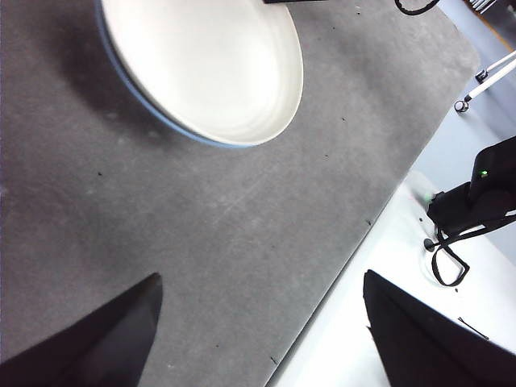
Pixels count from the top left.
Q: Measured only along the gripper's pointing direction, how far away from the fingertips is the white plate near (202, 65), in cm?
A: approximately 27.0 cm
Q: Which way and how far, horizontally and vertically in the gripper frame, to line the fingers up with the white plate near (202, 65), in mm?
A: left: 60 mm, up: 63 mm
